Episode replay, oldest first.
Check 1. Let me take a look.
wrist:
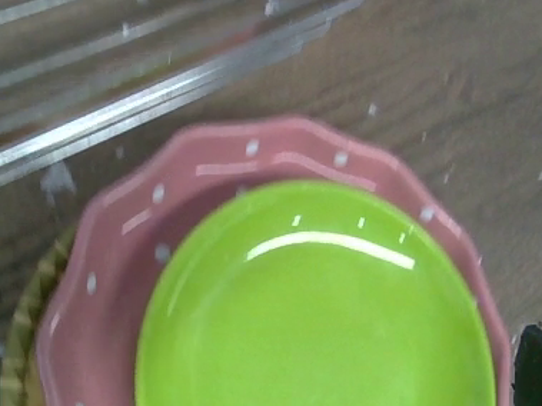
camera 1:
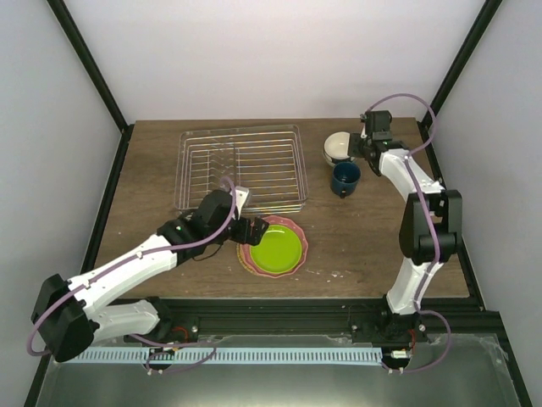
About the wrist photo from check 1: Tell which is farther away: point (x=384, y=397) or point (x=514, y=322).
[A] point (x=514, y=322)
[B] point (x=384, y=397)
[A] point (x=514, y=322)
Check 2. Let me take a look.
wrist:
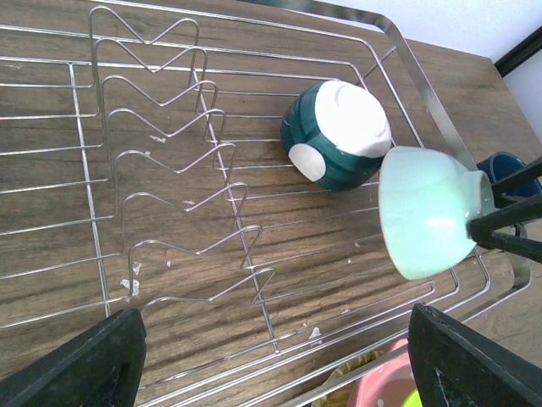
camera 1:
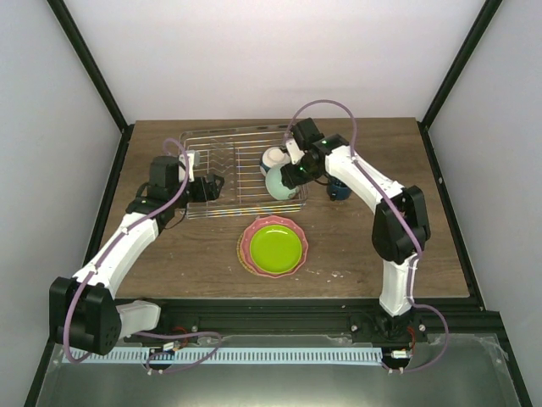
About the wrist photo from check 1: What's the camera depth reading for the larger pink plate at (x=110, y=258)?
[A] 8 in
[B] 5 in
[A] 8 in
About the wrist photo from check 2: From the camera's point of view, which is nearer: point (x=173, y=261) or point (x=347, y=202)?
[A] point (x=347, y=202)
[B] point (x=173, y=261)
[B] point (x=173, y=261)
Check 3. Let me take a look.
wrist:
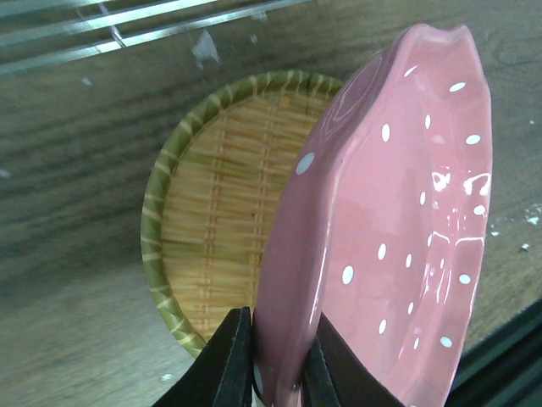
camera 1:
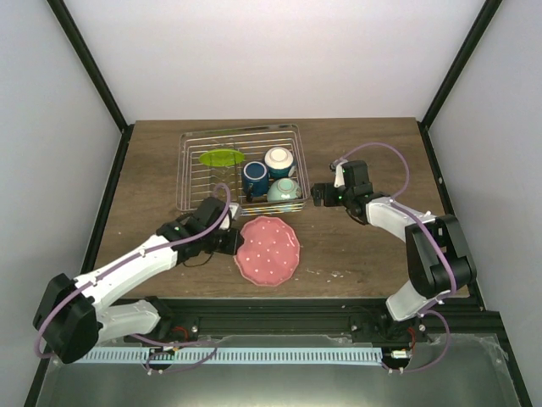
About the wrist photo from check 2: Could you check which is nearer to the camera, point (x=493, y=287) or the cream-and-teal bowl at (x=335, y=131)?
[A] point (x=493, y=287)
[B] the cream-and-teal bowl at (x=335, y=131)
[B] the cream-and-teal bowl at (x=335, y=131)
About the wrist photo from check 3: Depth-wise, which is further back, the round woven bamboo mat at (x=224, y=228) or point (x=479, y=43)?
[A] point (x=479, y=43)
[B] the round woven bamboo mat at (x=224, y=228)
[A] point (x=479, y=43)
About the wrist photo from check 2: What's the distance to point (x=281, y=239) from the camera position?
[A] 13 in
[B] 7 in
[A] 13 in
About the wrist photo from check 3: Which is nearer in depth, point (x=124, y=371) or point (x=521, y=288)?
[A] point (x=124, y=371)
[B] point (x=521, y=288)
[A] point (x=124, y=371)
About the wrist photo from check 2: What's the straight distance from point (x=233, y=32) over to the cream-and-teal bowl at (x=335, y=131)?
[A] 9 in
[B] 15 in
[A] 9 in
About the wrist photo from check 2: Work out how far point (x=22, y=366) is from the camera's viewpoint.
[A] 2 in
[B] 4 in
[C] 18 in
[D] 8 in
[D] 8 in
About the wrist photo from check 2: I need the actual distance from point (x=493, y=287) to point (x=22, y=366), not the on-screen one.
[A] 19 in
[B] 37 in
[A] 19 in
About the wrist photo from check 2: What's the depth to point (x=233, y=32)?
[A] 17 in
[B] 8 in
[A] 17 in
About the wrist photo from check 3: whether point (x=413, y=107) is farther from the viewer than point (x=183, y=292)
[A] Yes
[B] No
[B] No
